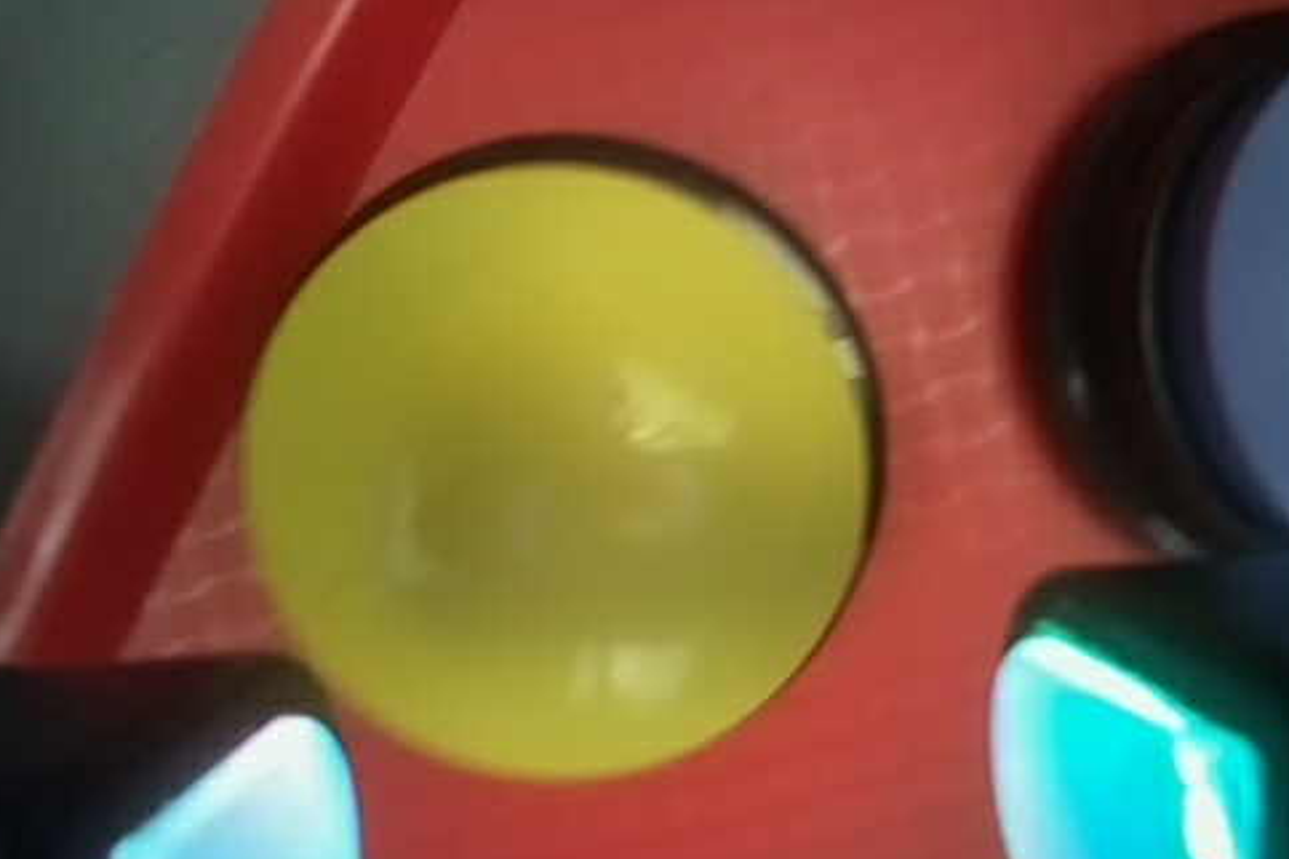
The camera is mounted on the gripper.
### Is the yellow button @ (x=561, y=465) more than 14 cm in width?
no

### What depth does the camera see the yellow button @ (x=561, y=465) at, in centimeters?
It's 9.9 cm away.

